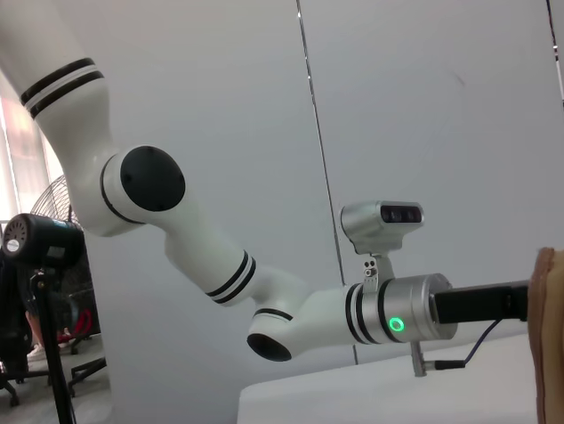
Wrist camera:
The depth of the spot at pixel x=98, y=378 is 3284 mm.
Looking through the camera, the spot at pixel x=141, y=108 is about 845 mm away.
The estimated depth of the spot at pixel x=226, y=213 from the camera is 856 mm.
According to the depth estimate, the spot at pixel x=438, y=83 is 871 mm from the camera.
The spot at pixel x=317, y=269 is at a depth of 867 mm.
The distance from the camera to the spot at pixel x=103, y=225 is 485 mm.
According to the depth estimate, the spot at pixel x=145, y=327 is 862 mm from the camera.
